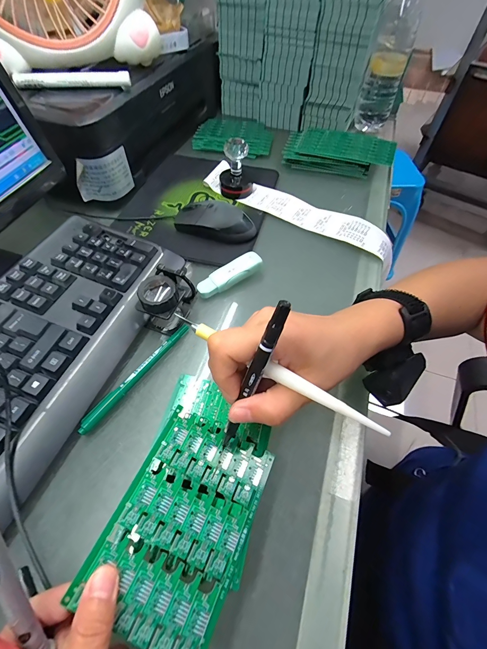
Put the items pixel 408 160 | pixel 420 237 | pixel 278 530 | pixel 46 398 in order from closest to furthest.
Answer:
pixel 278 530 < pixel 46 398 < pixel 408 160 < pixel 420 237

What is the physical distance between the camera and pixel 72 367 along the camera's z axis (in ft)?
0.935

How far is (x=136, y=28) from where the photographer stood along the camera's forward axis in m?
0.411

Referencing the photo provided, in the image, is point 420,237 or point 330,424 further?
point 420,237

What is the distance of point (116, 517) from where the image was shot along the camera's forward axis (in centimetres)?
19.7

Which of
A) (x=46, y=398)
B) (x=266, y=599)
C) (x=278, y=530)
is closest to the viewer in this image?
(x=266, y=599)

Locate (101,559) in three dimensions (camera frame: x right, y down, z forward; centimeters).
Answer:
(-8.7, 14.4, 18.3)

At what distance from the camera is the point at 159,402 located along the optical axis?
0.950 ft

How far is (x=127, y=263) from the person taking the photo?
34.8 cm

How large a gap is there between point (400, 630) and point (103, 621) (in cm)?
24.2

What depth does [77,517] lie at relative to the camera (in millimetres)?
236

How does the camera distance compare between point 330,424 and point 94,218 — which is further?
point 94,218

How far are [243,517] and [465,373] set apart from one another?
0.485 m

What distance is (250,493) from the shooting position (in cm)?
22.1

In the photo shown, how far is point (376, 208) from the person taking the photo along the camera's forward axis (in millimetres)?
490

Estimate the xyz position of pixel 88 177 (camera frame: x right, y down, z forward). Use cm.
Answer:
(-21.5, -20.3, 41.4)

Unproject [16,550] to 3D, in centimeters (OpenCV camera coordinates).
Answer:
(-16.4, 16.3, 21.5)

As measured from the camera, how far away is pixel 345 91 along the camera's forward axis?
53.7cm

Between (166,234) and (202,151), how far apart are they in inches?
9.24

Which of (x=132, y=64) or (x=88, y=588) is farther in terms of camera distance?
(x=132, y=64)

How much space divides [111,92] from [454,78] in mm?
1307

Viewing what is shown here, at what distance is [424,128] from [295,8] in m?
1.118

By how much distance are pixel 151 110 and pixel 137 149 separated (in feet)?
0.212
